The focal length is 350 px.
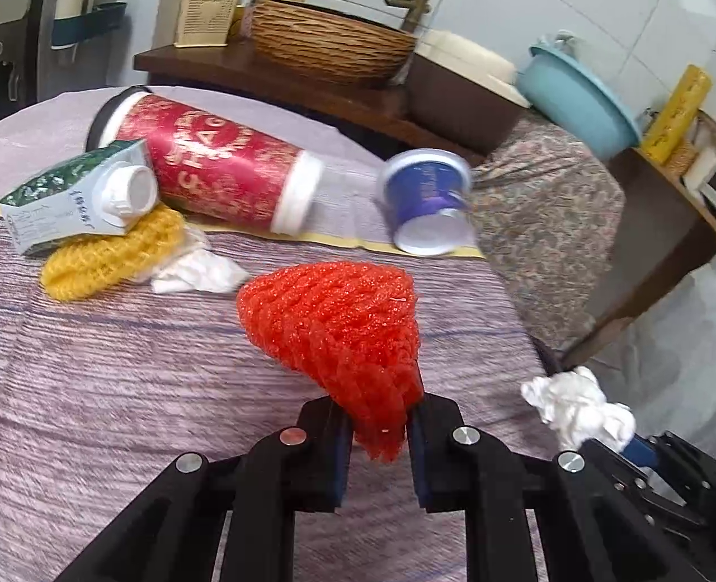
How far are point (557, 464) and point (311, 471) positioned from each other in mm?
58

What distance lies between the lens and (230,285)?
0.678 ft

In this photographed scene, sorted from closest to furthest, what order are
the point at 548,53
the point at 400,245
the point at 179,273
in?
the point at 179,273, the point at 400,245, the point at 548,53

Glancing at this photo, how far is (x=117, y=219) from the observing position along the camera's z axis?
15.2 centimetres

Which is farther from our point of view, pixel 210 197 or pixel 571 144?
pixel 571 144

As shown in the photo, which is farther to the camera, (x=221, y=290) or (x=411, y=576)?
(x=221, y=290)

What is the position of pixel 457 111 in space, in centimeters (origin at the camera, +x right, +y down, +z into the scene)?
(16.5, -30.6, 51.0)

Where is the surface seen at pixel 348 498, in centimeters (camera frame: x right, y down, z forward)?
(-0.7, 10.6, 15.4)

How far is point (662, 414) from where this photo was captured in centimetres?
40.7

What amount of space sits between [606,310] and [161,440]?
3.765 feet

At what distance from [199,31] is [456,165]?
739mm

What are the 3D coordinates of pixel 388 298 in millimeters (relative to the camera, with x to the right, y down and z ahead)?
(9, 2, 106)

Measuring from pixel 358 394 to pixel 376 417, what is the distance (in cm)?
1.0

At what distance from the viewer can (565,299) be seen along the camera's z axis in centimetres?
74.3

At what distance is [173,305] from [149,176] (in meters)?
0.080

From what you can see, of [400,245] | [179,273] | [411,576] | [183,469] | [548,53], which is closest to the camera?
[183,469]

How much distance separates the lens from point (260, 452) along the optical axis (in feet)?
0.240

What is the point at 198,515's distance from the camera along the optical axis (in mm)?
57

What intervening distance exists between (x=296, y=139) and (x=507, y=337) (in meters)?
0.310

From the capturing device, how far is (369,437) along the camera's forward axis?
104 millimetres

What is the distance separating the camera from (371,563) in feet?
0.433

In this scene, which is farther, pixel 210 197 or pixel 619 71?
pixel 619 71

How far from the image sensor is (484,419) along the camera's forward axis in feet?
0.694
